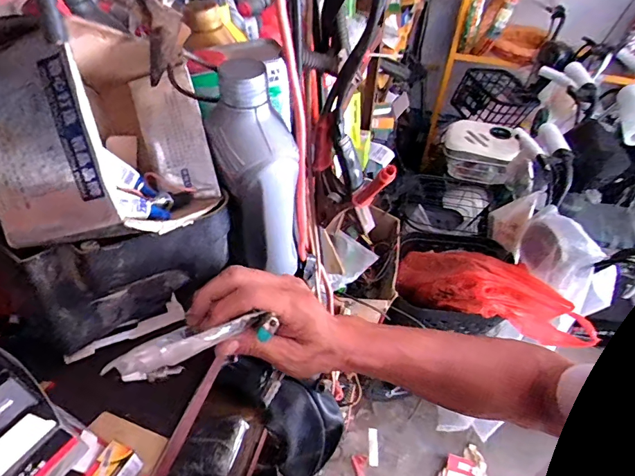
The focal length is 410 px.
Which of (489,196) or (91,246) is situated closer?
(91,246)

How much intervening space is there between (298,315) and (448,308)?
32.24 inches

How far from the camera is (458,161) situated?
1.665 metres

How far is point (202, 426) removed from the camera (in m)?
0.650

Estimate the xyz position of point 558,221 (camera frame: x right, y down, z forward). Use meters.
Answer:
(0.584, -0.041, 0.999)

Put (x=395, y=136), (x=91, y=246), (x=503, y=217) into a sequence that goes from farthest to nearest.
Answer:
1. (x=395, y=136)
2. (x=503, y=217)
3. (x=91, y=246)

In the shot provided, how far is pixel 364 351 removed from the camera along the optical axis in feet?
1.285

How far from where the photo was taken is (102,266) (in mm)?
323

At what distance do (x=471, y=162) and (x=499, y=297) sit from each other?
2.619 ft

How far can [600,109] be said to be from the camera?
1.316 metres

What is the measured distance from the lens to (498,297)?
1005 millimetres

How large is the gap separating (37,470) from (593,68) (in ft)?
6.269

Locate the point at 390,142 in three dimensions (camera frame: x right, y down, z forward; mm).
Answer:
(386, -509, 2189)

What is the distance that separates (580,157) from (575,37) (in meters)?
1.257

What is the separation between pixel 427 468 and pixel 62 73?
1.599 metres

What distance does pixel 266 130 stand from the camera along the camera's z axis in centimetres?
34.3

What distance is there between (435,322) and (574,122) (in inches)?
31.13

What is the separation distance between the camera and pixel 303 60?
344 millimetres

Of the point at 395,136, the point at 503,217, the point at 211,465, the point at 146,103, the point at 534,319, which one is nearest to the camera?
the point at 146,103

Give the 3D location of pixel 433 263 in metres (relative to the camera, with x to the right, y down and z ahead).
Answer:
(0.322, 0.070, 1.147)

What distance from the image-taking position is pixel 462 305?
40.66 inches

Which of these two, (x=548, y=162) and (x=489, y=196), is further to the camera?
(x=489, y=196)

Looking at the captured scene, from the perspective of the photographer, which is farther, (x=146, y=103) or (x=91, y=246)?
(x=146, y=103)
